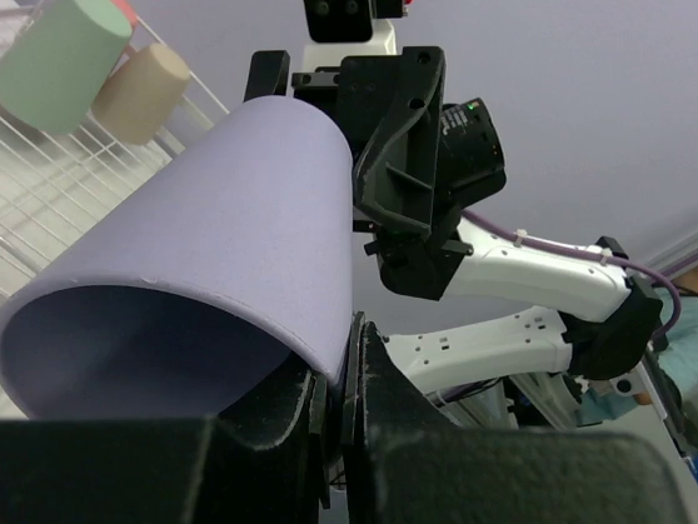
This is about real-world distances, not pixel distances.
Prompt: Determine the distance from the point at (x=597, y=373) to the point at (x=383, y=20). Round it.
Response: 16 inches

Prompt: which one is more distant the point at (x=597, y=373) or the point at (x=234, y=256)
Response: the point at (x=597, y=373)

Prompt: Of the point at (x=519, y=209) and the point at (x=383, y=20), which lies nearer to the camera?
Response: the point at (x=383, y=20)

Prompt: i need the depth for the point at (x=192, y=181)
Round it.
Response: 5 inches

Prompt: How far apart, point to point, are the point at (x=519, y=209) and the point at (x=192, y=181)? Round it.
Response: 27 inches

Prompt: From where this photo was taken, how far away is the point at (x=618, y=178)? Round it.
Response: 28 inches

